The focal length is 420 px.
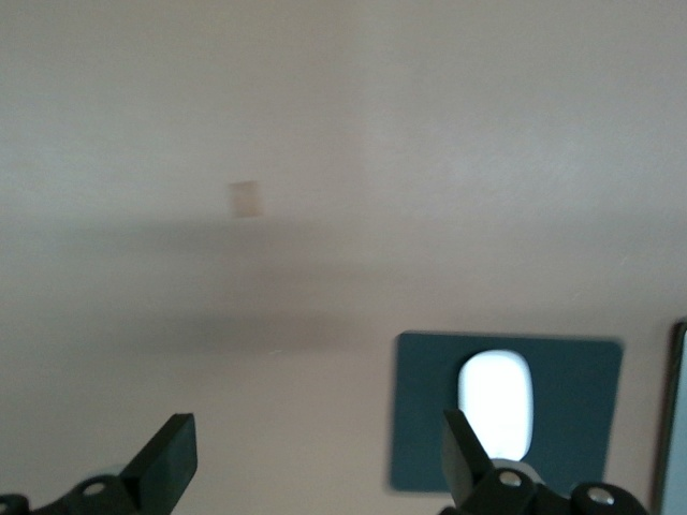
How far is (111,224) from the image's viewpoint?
1.167 ft

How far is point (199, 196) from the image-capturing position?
352 millimetres

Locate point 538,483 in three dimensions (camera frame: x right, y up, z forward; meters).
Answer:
(0.048, -0.056, 0.104)

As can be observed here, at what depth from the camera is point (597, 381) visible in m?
0.38

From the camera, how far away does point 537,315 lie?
36.9 cm

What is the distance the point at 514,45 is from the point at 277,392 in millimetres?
358

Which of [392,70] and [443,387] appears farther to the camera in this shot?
[443,387]

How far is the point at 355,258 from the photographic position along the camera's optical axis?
36.1 cm

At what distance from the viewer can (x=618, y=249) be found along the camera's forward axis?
0.36 metres

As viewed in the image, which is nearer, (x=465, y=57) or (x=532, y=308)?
(x=465, y=57)

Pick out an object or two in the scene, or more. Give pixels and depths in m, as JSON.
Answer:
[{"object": "mouse", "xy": [495, 402], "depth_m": 0.364}]

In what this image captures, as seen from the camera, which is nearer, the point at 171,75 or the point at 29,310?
the point at 171,75

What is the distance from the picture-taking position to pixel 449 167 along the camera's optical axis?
34.8 cm

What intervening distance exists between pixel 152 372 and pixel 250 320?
104mm

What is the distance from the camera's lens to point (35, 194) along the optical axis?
0.35 meters

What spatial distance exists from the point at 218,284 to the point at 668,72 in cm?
41.4

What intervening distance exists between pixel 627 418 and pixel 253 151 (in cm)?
41.7

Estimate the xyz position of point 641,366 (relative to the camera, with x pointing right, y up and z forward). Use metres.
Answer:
(0.269, -0.095, 0.377)
